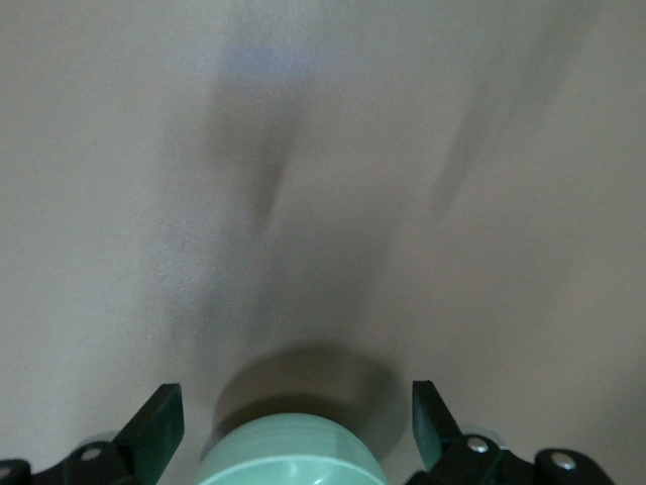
[request] Tell me the distance between the camera and point (356, 462). Report lengths in mm.
[reply] 215
[request] Let me know the depth of point (582, 311). Report lengths in mm.
[reply] 248
[request] quick check: point (553, 116) or point (388, 430) closer to cam?
[reply] point (553, 116)
[request] Would you say point (397, 322) sits under 100 millimetres away from the camera? Return a boolean.
[reply] False
[request] Checking: how far is point (490, 302) from my camera right now? Report lengths in mm.
[reply] 239
[request] Need depth of point (499, 464) from the camera. Report lengths in mm.
[reply] 98
[request] Point (397, 322) and point (356, 462): distance? Report lengths in mm.
[reply] 81
